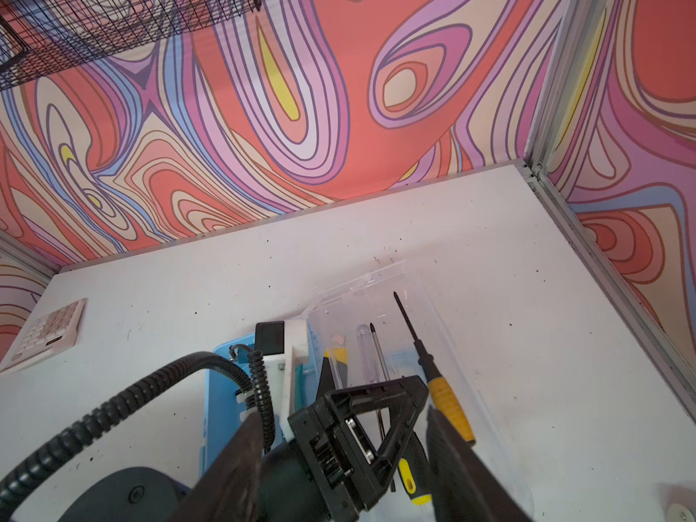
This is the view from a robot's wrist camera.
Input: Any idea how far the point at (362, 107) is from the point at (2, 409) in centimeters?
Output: 85.1 centimeters
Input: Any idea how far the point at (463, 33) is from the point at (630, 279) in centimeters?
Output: 44.0 centimeters
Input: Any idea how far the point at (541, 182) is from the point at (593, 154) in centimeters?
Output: 13.5 centimeters
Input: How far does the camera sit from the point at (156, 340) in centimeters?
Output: 53.8 centimeters
